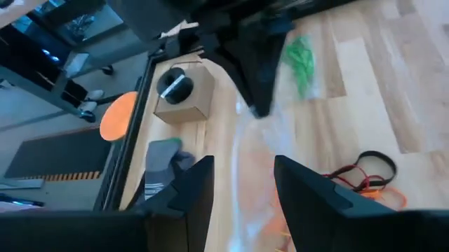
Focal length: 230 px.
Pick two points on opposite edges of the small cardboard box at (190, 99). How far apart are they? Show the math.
True size ~ 14.1 cm
Edges: (168, 123), (212, 76)
Apparent size = sqrt((212 - 168)**2 + (123 - 76)**2) = 64 px
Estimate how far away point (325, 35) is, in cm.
44.5
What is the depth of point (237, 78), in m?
0.195
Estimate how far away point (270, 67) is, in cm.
18.8
